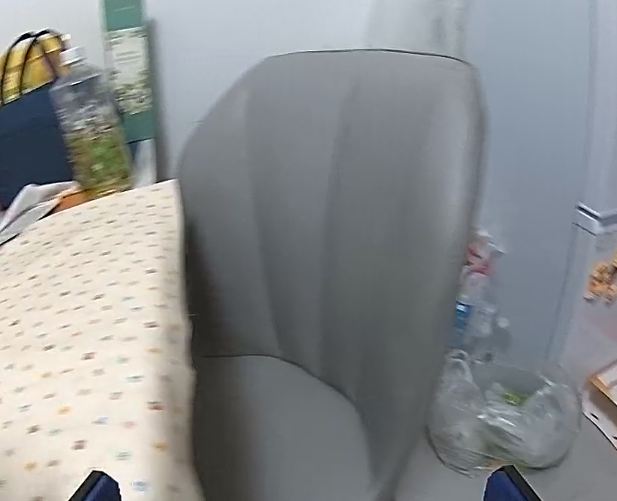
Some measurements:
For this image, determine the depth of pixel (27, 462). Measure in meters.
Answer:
The camera is 0.228 m from pixel (27, 462).
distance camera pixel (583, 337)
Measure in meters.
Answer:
It's roughly 0.932 m from the lens.
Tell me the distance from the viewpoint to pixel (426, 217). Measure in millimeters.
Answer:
Maybe 421 mm.
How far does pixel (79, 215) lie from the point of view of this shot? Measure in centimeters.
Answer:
Maybe 57.0 cm.
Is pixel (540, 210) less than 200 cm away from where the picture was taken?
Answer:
Yep
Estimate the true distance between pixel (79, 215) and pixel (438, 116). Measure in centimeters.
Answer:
About 46.0 cm, straight-line.
